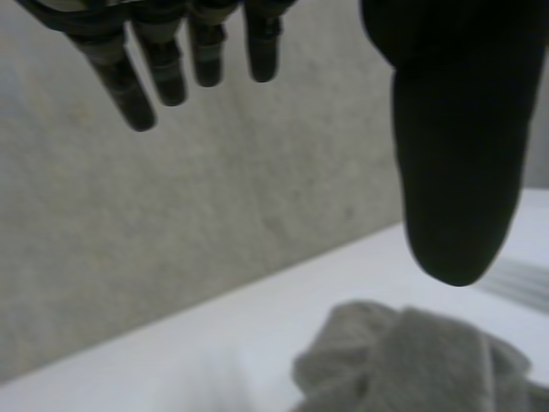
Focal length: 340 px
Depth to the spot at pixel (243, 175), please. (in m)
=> 0.678
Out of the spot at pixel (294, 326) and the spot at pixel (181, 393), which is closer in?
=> spot at pixel (181, 393)
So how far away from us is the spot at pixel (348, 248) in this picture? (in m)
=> 0.752
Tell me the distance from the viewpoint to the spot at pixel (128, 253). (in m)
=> 0.621
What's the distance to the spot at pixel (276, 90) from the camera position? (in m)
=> 0.681
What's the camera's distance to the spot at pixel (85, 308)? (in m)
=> 0.607
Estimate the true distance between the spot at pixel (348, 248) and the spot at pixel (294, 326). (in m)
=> 0.277
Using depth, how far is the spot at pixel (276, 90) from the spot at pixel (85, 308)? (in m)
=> 0.548
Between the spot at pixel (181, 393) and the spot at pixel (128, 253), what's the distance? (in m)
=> 0.276
